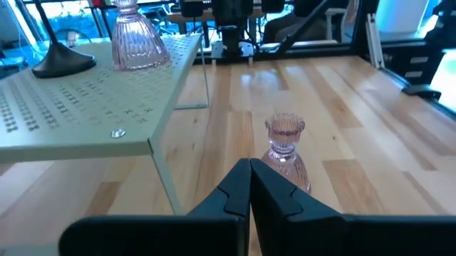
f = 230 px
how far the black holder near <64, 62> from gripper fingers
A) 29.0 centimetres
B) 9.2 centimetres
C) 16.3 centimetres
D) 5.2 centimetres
A

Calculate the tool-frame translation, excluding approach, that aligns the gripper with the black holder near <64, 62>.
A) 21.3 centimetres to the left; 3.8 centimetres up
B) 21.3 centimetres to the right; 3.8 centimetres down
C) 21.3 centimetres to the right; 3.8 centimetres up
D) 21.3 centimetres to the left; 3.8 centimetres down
A

